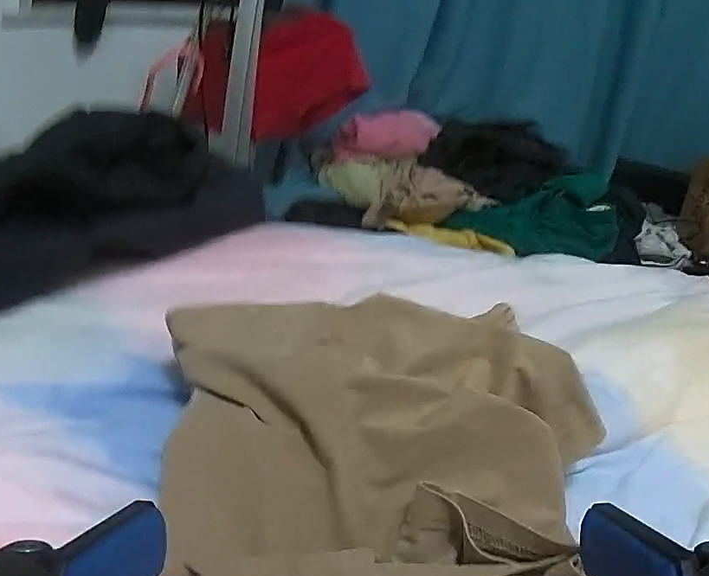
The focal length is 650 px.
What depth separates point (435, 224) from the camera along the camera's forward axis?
1364 millimetres

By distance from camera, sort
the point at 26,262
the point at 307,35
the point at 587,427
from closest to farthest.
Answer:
the point at 587,427 → the point at 26,262 → the point at 307,35

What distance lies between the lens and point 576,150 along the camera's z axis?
179.3 centimetres

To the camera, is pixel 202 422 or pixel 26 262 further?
pixel 26 262

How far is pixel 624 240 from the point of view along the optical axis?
4.397 feet

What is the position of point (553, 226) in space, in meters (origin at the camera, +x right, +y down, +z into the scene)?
(0.434, -0.141, 1.370)

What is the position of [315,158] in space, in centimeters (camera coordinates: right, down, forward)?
(-9.5, -31.6, 155.6)

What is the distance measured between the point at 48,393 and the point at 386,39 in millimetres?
1396

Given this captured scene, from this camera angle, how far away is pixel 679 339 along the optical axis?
59.2cm

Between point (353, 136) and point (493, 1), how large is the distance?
57.0 cm

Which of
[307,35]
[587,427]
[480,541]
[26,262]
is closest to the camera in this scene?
[480,541]

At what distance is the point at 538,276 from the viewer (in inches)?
28.24

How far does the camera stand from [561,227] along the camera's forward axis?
1361 millimetres

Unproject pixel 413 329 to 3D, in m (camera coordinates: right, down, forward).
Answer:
(0.036, 0.026, 0.399)

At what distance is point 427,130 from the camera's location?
1.585m

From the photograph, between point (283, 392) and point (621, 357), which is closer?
point (283, 392)

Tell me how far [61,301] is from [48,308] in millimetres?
15

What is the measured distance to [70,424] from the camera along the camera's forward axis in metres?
0.370

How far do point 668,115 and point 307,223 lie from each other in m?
1.214

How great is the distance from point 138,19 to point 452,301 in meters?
1.405

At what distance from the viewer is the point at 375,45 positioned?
156.8 centimetres

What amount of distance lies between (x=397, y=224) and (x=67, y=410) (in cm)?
101.0

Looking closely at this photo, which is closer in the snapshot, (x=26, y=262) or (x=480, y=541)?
(x=480, y=541)
